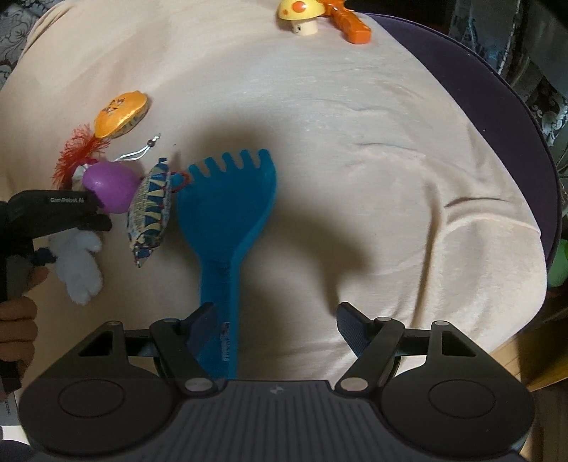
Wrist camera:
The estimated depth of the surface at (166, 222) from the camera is 19.0cm.
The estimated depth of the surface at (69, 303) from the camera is 22.2cm.
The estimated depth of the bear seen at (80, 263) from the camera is 22.7cm.
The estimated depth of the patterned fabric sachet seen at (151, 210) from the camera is 18.1cm.
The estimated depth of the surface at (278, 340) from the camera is 17.4cm.
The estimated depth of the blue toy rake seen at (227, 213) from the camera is 19.6cm.
